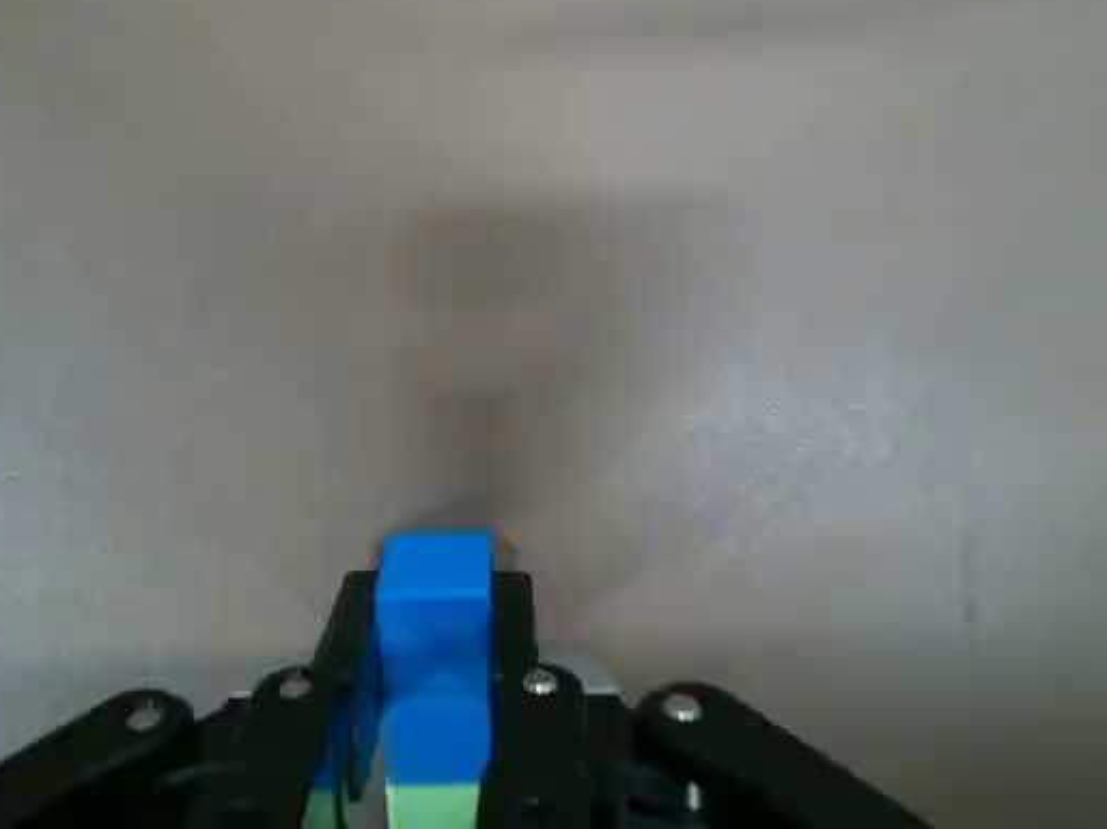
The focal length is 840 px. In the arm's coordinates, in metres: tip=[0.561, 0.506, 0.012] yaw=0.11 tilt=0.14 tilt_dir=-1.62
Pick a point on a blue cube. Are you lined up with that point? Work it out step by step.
Blue cube: pixel (436, 578)
Going straight down, the gripper lands at: (443, 607)
Offset right in the image ≈ 0.000 m
Offset up in the image ≈ 0.014 m
Image right, in the arm's axes = (cos(yaw), sin(yaw)) = (cos(0.11), sin(0.11)) = (0.994, 0.110)
Image up, in the arm's axes = (-sin(yaw), cos(yaw)) = (-0.110, 0.994)
Move = offset right × image right + offset up × image up = 0.000 × (0.994, 0.110) + 0.014 × (-0.110, 0.994) = (-0.002, 0.014) m
Target = tip + move = (0.561, 0.506) + (-0.002, 0.014) = (0.559, 0.520) m
Length of the move = √((-0.002)² + 0.014²) = 0.014 m
Lined up (within 0.02 m)? 0.014 < 0.02, so yes
